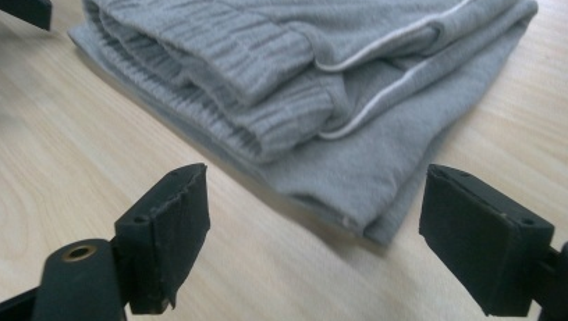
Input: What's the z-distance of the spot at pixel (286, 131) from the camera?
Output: 12.6 centimetres
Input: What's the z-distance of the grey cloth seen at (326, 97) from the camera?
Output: 13.5 centimetres
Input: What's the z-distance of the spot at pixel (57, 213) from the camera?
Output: 14.7 centimetres
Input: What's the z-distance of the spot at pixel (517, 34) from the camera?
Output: 16.7 centimetres
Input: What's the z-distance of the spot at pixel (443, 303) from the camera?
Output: 10.9 centimetres
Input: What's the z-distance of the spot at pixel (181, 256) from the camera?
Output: 7.5 centimetres
